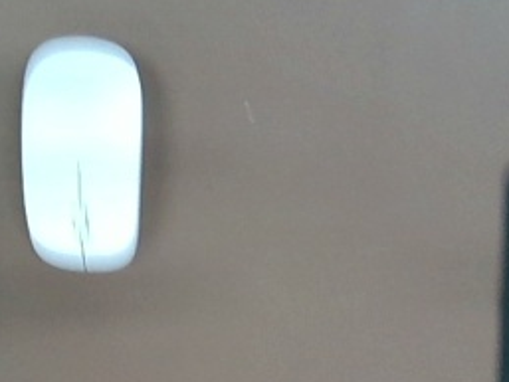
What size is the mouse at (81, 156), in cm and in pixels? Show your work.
True size ≈ 12.1 cm
Opposite edges: (81, 36), (81, 272)
Size in the image = 272 − 36 = 236 px
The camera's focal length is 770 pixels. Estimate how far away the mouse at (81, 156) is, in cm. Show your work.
Depth = focal length × true size ÷ size in the image = 770 × 12.1 ÷ 236 = 39.5 cm
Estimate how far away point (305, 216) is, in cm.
41.2
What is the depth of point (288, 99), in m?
0.389
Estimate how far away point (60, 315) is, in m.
0.429
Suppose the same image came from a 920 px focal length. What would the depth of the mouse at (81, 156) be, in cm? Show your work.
Depth = focal length × true size ÷ size in the image = 920 × 12.1 ÷ 236 = 47.2 cm
